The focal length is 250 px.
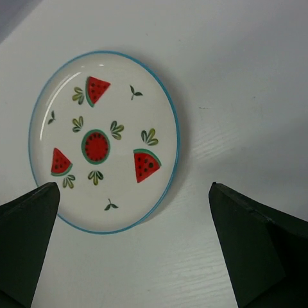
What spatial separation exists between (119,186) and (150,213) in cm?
4.8

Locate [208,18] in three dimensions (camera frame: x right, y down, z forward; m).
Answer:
(0.052, -0.131, 0.246)

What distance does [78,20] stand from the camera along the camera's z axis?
305 millimetres

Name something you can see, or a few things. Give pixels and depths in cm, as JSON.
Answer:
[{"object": "white watermelon plate", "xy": [103, 141], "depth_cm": 28.9}]

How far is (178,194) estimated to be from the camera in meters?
0.258

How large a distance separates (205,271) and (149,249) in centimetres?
6.1

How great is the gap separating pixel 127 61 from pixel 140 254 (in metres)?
0.211

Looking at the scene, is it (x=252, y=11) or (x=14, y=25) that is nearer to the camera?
(x=252, y=11)

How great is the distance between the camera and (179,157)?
257mm

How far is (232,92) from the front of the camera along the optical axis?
0.782 feet

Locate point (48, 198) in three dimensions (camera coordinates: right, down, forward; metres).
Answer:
(-0.056, 0.024, 0.129)

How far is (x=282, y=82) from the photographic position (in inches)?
8.78

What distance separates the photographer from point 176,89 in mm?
258

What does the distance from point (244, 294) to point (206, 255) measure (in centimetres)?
14.9

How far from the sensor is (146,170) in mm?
268

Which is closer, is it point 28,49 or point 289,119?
point 289,119

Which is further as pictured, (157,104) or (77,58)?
(77,58)

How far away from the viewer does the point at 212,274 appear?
0.246 metres
